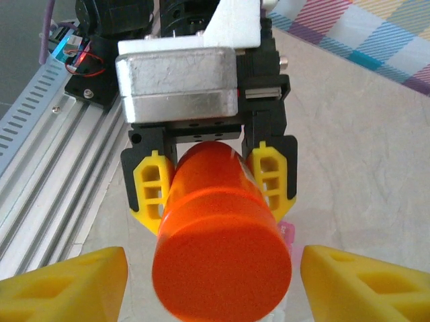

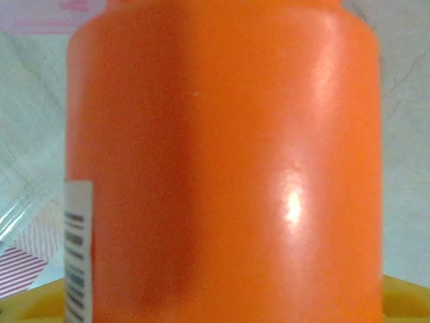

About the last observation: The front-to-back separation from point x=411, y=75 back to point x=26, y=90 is 84 mm.
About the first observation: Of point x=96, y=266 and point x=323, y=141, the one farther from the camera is point x=323, y=141.
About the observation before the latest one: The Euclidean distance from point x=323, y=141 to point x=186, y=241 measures 470 mm.
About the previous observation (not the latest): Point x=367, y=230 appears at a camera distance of 446 mm.
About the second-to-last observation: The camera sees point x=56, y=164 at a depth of 351 mm.
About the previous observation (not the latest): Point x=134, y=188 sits 154 mm from the camera.
